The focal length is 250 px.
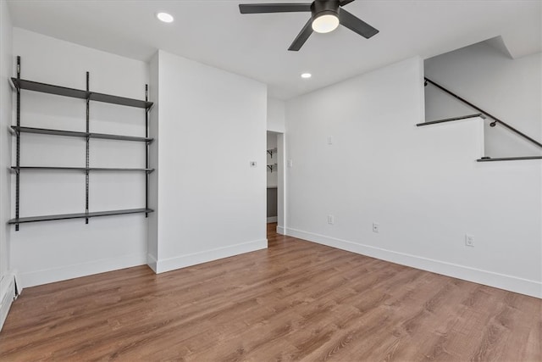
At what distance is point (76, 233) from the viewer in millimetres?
2777

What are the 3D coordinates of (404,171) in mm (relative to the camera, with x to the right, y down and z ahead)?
(1714, -120, 3230)

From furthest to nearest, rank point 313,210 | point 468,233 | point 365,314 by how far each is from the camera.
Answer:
point 313,210
point 468,233
point 365,314

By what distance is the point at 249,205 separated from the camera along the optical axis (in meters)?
3.77

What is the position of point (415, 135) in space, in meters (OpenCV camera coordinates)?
(1.79, -0.57, 3.12)

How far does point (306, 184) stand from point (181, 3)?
3139 mm

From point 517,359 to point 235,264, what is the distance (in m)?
2.56

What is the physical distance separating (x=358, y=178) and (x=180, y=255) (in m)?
2.66

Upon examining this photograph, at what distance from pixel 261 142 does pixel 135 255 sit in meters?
2.30

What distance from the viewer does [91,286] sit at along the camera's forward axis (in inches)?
99.7

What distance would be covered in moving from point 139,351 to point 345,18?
9.05 ft

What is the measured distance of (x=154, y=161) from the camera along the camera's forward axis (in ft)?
9.96

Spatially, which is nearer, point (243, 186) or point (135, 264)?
point (135, 264)

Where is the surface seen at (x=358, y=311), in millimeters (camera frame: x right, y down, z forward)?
(722, 1074, 2070)

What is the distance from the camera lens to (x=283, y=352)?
5.21 feet

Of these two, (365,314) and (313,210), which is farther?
(313,210)

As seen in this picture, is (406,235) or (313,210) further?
(313,210)

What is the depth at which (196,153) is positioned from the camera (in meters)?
3.23

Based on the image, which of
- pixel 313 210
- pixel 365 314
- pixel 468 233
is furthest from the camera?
pixel 313 210

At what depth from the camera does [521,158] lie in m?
2.43

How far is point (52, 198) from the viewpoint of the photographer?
8.66ft

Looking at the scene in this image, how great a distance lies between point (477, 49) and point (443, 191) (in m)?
2.17

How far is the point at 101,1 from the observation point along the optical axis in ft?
6.95
